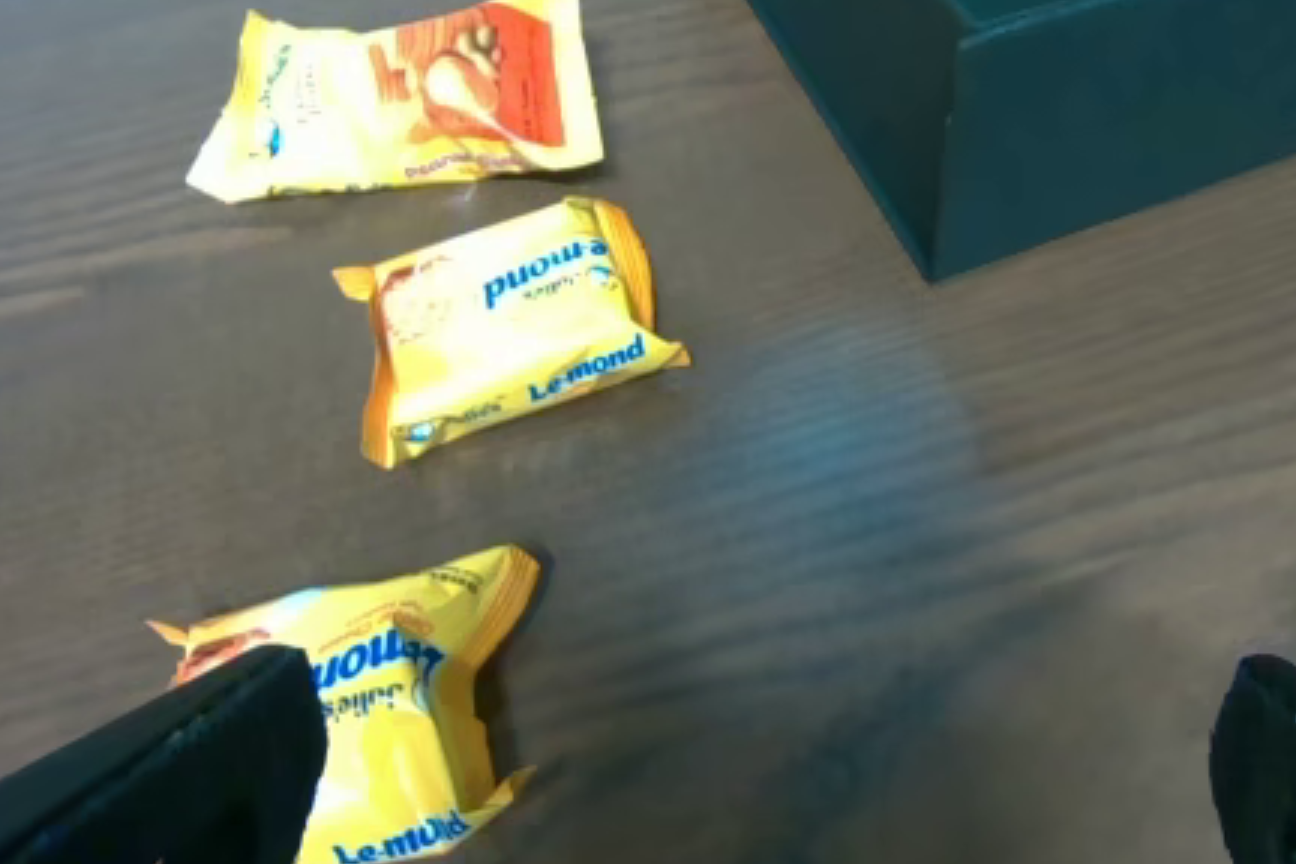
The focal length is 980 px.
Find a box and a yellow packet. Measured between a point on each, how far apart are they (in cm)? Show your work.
Box: at (1096, 7), depth ~ 20.3 cm
Yellow packet: at (442, 100), depth ~ 28.0 cm
Gap in the image plane ~ 16.2 cm
Depth gap = 28.0 - 20.3 = 7.7 cm
Distance = sqrt(gap in the image plane**2 + depth gap**2) = sqrt(16.2**2 + 7.7**2) = 17.9 cm
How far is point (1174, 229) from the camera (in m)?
0.267
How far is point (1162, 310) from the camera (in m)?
0.251
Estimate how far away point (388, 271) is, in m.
0.251
